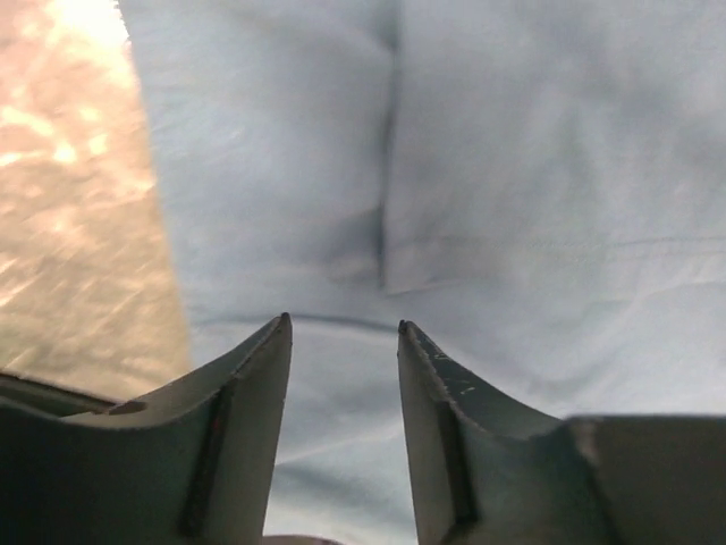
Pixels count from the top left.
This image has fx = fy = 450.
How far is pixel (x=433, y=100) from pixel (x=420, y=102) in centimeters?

0.4 centimeters

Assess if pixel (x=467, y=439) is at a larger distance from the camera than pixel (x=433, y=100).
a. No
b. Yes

a.

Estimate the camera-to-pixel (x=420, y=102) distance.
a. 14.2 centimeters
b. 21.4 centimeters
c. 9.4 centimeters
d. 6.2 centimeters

a.

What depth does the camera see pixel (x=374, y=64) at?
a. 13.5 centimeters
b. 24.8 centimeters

a.

